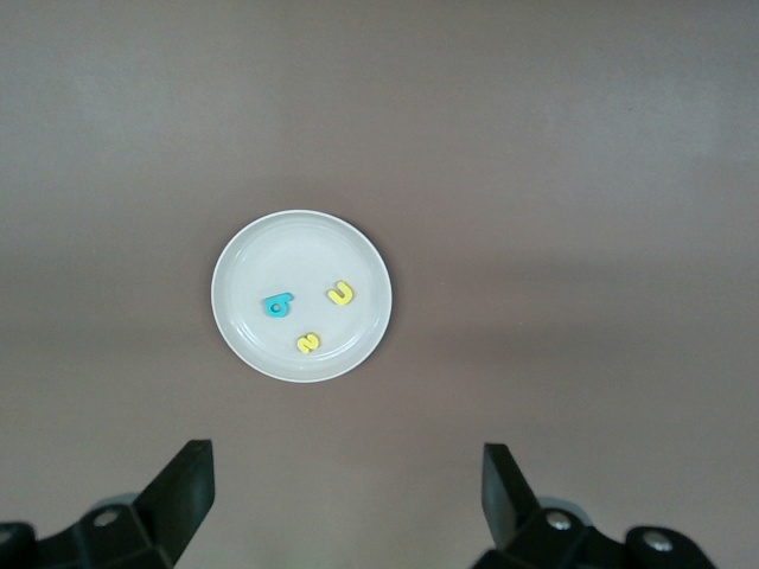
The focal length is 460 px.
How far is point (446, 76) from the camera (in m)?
0.480
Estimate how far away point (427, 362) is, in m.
0.560
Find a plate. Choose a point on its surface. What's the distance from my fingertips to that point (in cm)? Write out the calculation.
Where the fingertips would meet: at (352, 453), depth: about 16.4 cm
Plate: at (301, 293), depth: about 53.0 cm
Forward = object depth - fingertip depth = 53.0 - 16.4 = 36.6 cm
Right of the fingertips: about -8.2 cm
Down from the fingertips: about -5.2 cm
Straight-line distance = sqrt(forward^2 + right^2 + down^2) = sqrt(36.6^2 + (-8.2)^2 + (-5.2)^2) = 37.9 cm
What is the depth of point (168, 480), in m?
0.122
